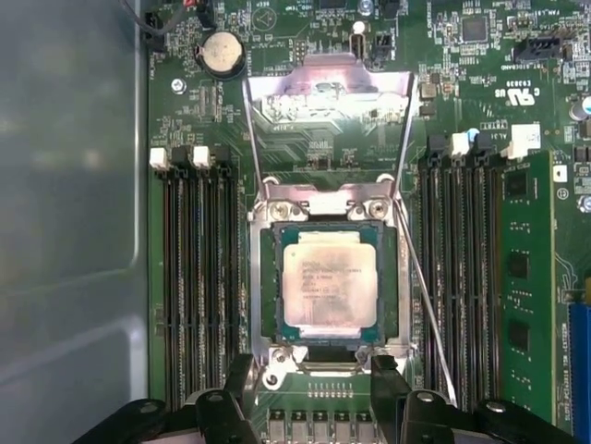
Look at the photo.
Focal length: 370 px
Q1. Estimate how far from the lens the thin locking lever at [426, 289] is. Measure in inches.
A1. That's 6.7 inches.

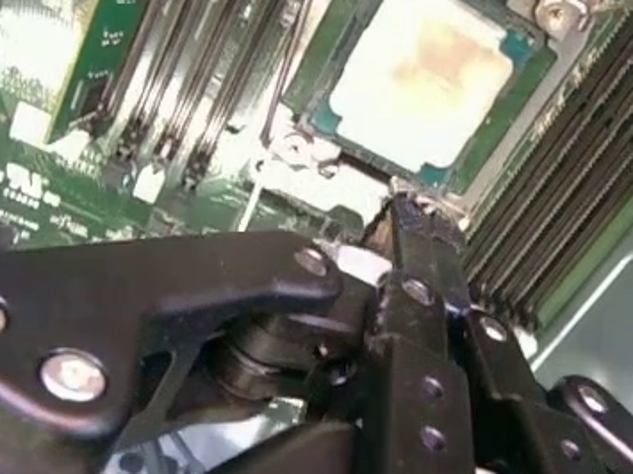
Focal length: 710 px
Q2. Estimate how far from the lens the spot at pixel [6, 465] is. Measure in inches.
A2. That's 2.6 inches.

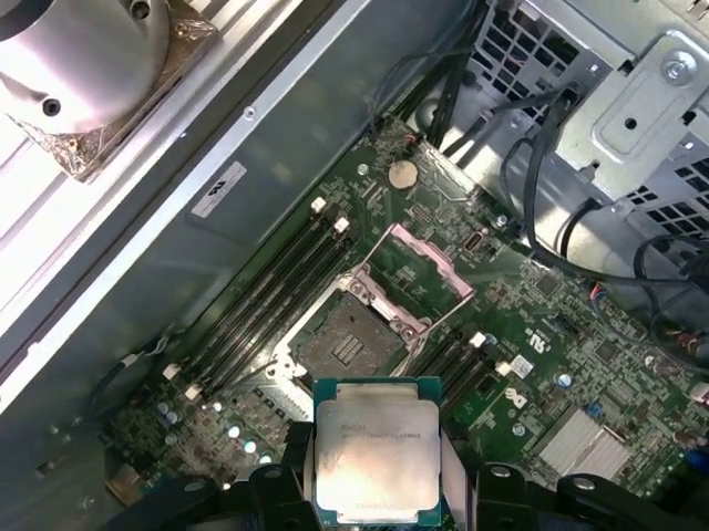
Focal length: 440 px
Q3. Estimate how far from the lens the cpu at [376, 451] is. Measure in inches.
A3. That's 5.9 inches.

